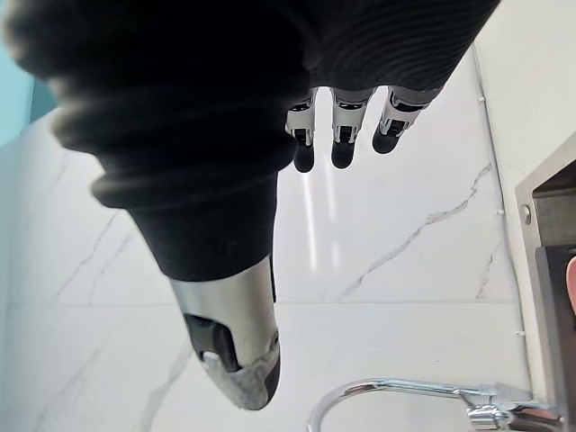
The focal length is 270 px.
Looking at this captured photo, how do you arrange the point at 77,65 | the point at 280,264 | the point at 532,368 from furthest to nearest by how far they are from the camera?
the point at 280,264
the point at 532,368
the point at 77,65

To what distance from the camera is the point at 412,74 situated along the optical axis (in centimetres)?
8.7

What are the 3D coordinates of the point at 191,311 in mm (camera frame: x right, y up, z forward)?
(-25, -23, 74)

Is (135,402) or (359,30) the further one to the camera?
(135,402)

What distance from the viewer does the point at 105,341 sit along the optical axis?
2.273 feet

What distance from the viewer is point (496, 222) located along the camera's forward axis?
460mm

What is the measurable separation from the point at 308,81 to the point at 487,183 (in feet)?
1.780

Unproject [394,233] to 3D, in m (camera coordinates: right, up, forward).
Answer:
(0.223, -0.013, 0.532)

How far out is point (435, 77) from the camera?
89mm

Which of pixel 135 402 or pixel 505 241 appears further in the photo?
pixel 135 402

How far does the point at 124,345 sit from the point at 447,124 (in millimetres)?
859

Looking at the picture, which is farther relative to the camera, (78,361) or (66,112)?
(78,361)

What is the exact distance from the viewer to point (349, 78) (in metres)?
0.085

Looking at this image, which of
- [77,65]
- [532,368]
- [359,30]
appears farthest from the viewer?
[532,368]

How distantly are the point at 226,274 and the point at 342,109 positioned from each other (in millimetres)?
120

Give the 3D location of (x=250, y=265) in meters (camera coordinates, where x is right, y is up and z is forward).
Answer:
(-0.008, -0.010, 0.069)

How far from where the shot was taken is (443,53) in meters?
0.077

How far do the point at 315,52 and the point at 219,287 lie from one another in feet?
0.206

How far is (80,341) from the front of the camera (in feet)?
2.409

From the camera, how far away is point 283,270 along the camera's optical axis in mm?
600

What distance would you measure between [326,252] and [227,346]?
51.4 cm

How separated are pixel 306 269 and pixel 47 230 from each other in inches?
33.29

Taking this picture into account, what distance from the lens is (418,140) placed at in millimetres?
533
